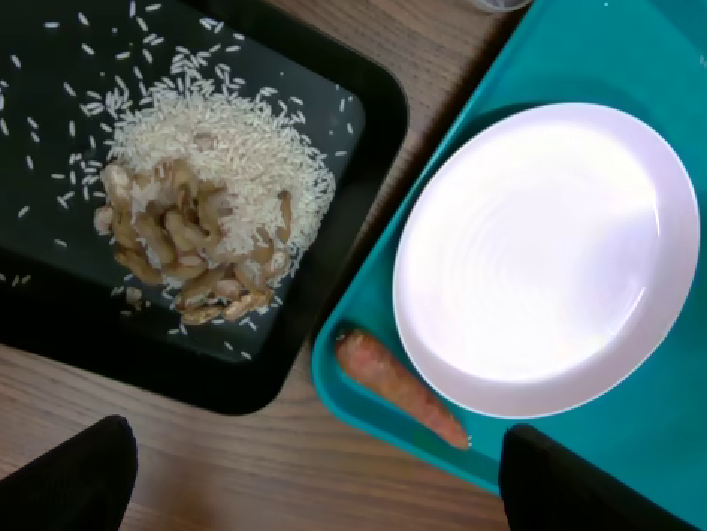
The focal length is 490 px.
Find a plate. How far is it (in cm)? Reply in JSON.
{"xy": [546, 255], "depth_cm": 28.7}
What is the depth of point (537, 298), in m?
0.293
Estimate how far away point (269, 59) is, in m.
0.238
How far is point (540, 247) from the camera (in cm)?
28.5
